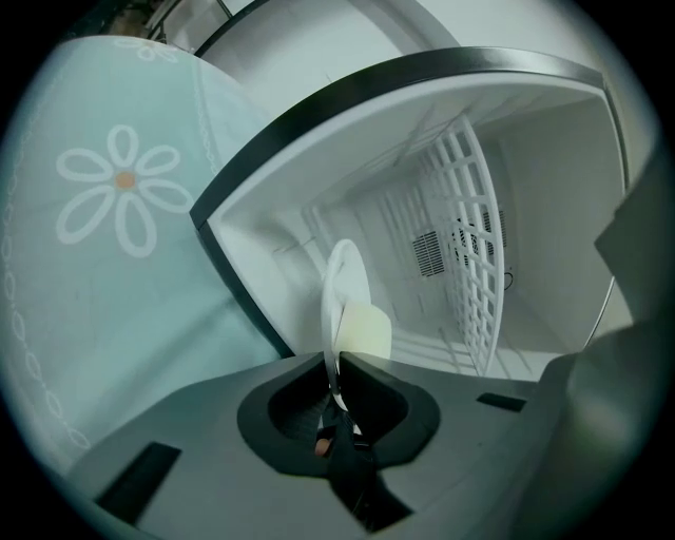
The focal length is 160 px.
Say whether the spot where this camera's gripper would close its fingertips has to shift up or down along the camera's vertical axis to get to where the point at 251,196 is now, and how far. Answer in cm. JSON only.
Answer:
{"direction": "up", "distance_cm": 9.9}

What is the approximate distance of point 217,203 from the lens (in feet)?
0.288

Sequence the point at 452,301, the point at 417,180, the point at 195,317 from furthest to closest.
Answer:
the point at 452,301 > the point at 417,180 > the point at 195,317

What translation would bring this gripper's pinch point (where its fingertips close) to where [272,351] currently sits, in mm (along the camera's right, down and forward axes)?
(-84, 43, 58)

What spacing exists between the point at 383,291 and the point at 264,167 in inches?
11.18

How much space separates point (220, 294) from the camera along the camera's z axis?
13.8 cm

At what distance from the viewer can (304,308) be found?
17.1 cm

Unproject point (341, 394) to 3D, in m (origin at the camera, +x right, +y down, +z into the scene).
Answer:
(0.003, 0.091, 0.098)

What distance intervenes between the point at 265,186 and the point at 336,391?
14.4 cm

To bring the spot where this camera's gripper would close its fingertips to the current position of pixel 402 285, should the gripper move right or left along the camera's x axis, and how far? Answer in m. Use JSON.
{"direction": "right", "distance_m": 0.117}

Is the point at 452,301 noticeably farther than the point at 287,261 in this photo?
Yes

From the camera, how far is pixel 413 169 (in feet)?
0.672

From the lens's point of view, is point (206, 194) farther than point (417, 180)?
No

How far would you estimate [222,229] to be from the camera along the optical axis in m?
0.099

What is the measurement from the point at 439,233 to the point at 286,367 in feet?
0.926

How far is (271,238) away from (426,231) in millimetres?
238

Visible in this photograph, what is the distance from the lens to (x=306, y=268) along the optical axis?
19.7 centimetres

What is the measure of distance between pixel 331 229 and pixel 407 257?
0.143 m

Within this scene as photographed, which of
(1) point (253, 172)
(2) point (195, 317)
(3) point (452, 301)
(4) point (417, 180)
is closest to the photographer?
(1) point (253, 172)

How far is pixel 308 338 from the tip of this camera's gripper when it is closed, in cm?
6.9

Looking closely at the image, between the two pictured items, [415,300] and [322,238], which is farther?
[415,300]

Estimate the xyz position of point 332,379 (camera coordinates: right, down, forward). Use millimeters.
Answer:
(-3, 75, 97)

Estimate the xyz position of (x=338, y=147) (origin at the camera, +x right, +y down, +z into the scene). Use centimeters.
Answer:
(0.0, -6.7, 7.4)

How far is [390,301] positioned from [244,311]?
261 millimetres

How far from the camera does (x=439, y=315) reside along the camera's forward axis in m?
0.305

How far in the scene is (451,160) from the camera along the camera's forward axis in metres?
0.117

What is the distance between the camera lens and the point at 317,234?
0.821ft
